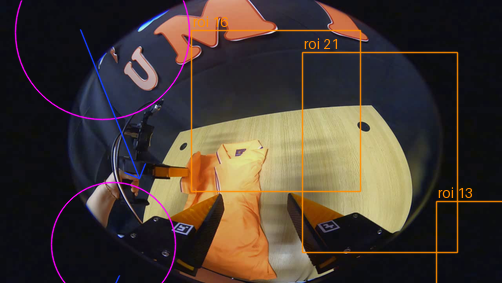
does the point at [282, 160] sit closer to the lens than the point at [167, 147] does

yes

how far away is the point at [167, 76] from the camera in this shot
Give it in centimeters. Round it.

around 36 centimetres

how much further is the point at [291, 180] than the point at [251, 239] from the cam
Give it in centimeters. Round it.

around 10 centimetres

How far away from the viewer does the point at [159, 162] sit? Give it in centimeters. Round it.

around 82 centimetres

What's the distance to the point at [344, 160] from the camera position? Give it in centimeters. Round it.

around 29 centimetres

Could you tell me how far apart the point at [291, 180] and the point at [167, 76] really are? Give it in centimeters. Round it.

around 64 centimetres

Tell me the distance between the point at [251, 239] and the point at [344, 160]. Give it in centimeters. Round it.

around 35 centimetres

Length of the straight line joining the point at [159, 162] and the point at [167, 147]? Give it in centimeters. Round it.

around 21 centimetres

